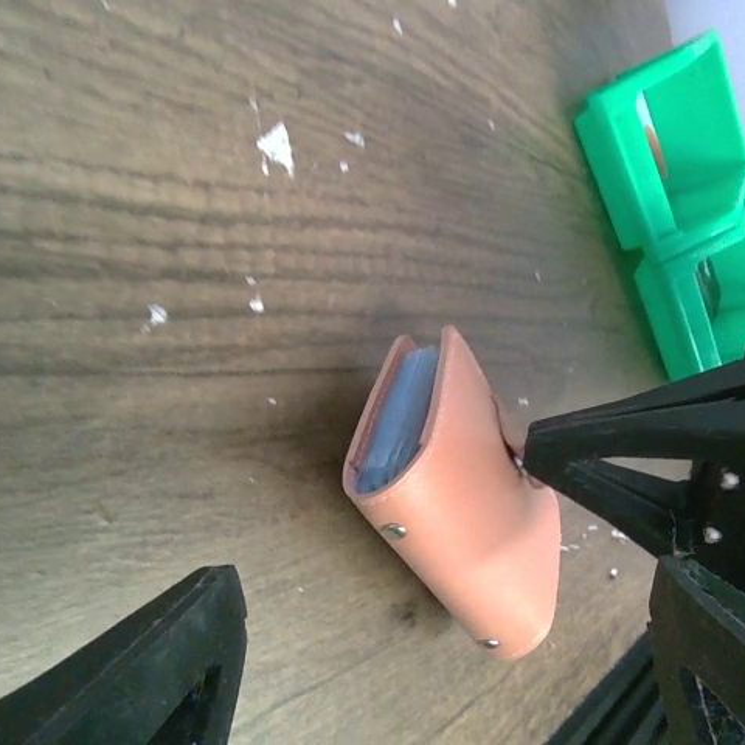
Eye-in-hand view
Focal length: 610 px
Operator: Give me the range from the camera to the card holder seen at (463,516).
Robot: About 7.2 inches from the camera.
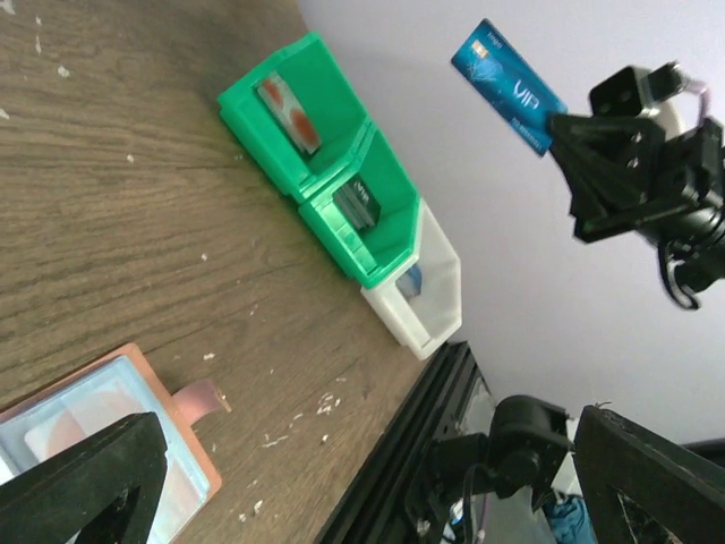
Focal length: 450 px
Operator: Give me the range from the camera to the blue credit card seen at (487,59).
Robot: About 11.0 inches from the camera.
